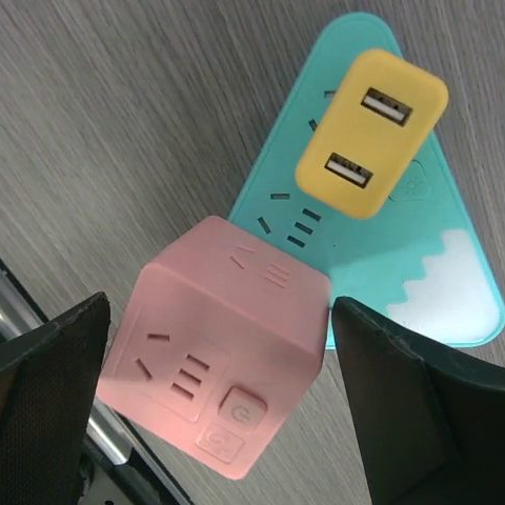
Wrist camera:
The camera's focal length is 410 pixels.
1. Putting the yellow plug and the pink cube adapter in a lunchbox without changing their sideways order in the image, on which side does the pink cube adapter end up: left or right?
Left.
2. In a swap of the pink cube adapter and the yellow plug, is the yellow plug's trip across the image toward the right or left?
Left.
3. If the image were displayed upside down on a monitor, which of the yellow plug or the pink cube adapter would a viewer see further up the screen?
The pink cube adapter.
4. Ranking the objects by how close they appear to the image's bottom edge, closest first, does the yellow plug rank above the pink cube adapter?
No.
